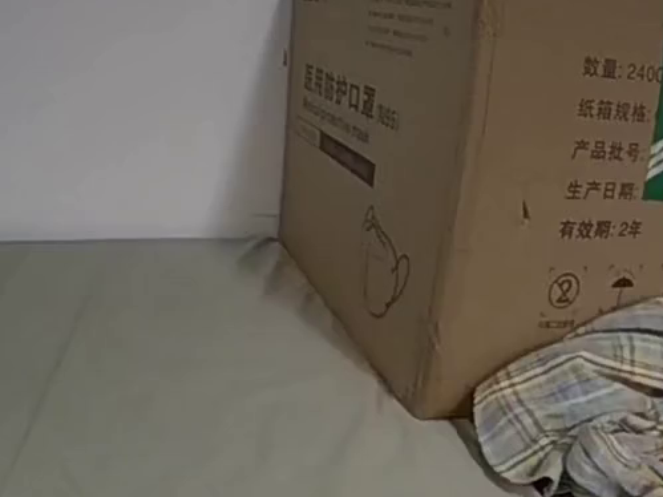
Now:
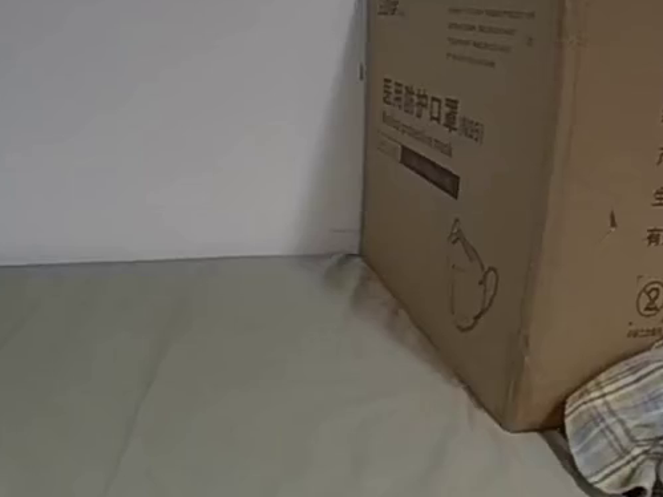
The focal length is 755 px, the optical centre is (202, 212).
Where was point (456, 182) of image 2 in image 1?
[371, 169]
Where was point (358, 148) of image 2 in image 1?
[279, 133]
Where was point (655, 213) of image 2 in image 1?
[569, 205]
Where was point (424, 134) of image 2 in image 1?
[342, 121]
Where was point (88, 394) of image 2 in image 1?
out of view
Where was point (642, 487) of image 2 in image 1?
[549, 477]
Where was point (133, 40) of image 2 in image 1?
[56, 19]
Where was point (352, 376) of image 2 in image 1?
[263, 360]
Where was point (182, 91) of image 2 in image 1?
[104, 71]
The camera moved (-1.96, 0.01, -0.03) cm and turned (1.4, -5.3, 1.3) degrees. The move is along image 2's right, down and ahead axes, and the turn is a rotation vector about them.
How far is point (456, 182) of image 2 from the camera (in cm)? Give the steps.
Match in image 1: (371, 169)
Lens distortion: too large to triangulate
Depth by eye ≈ 87.1 cm
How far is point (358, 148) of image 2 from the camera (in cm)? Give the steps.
Match in image 1: (279, 133)
Lens distortion: small
Without the rotation = (279, 133) rotated by (-1.4, 5.3, -1.3) degrees = (349, 148)
Shift in x = 349 - 358 = -9 px, too small to triangulate
Depth by eye ≈ 125.8 cm
